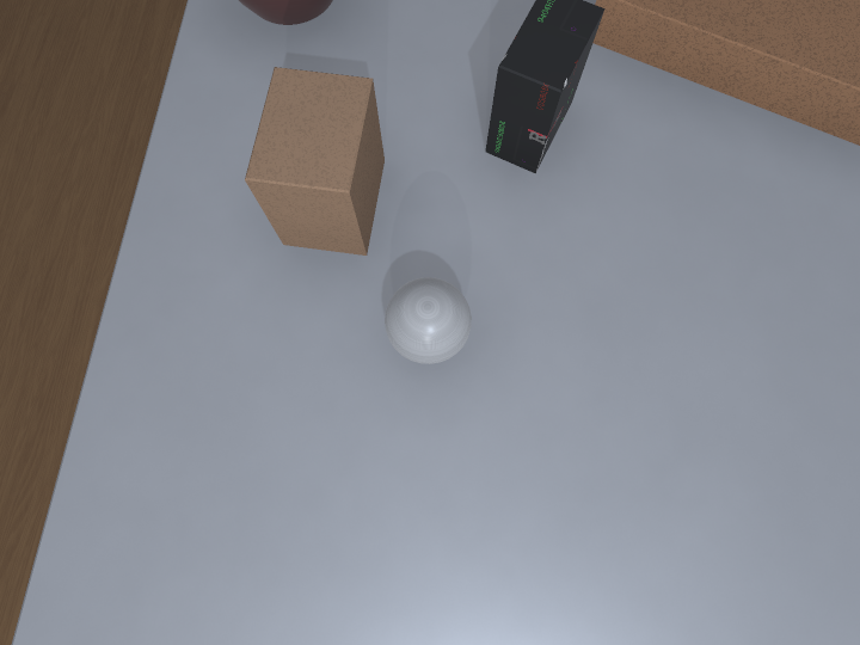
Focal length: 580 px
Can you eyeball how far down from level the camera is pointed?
Approximately 73°

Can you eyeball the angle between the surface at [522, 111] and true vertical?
Approximately 0°

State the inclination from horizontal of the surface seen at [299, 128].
Approximately 0°

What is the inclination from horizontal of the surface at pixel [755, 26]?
Approximately 0°

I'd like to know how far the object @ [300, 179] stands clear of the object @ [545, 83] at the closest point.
Approximately 0.059 m

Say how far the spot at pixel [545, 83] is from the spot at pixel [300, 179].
Approximately 0.120 m

